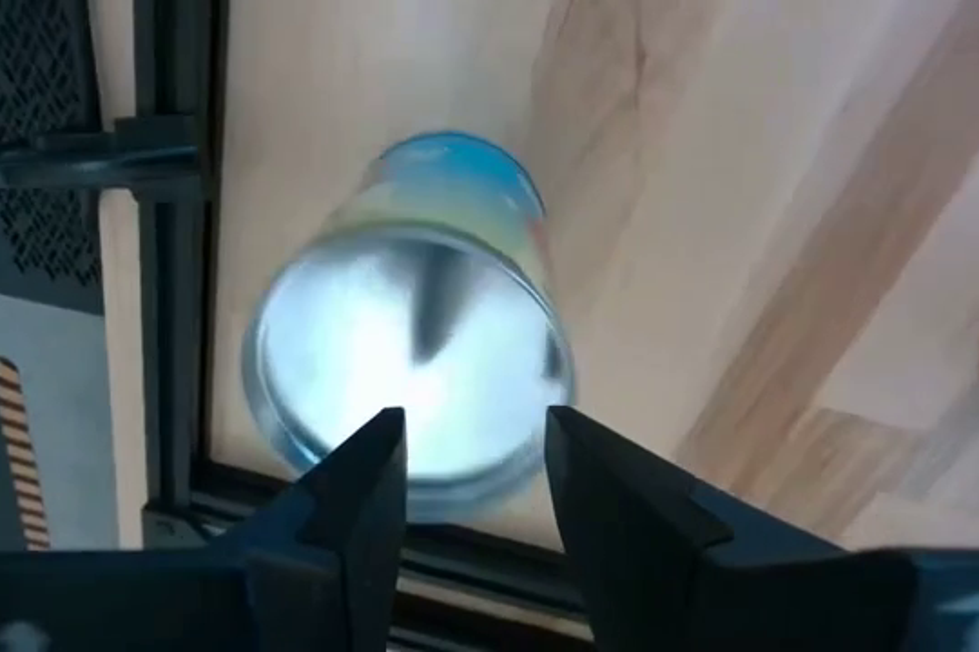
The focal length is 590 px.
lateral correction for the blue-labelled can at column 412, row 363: Left
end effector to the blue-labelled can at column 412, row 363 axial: 19 mm
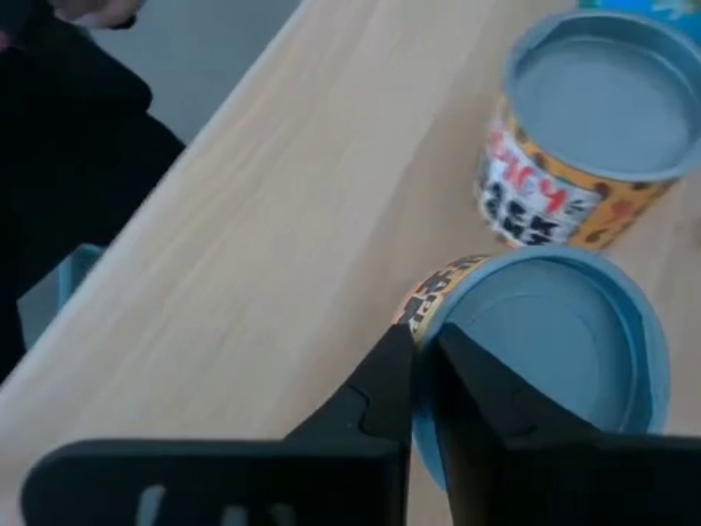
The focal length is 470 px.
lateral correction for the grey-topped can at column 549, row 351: Right
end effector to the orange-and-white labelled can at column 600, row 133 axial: 38 mm
